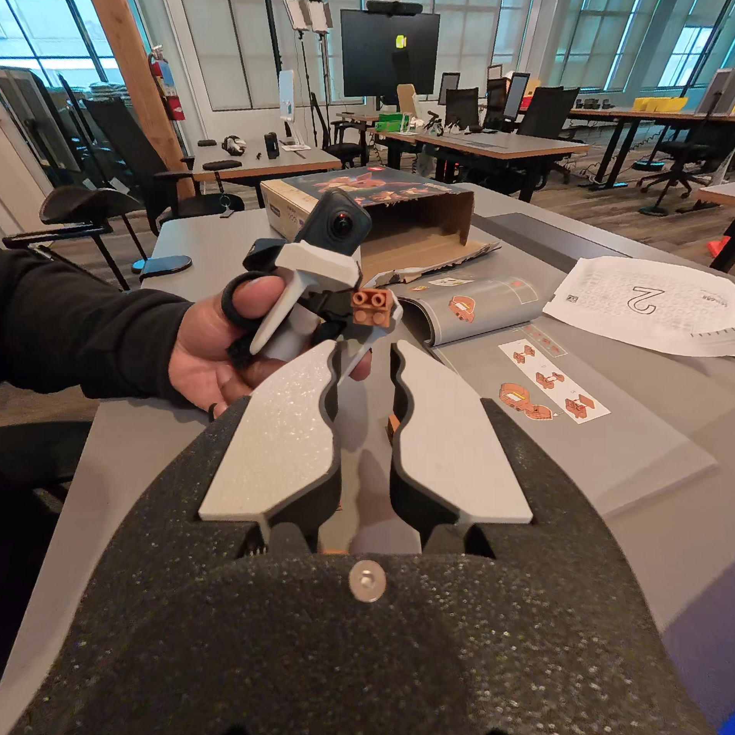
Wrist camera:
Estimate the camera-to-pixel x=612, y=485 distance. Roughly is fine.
21 cm

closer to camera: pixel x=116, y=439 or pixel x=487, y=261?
pixel x=116, y=439

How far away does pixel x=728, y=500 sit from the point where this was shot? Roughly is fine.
20 cm

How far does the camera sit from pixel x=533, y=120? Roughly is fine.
261 cm

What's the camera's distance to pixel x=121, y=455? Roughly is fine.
23 cm

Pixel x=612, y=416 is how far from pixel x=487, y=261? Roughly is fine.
30 cm

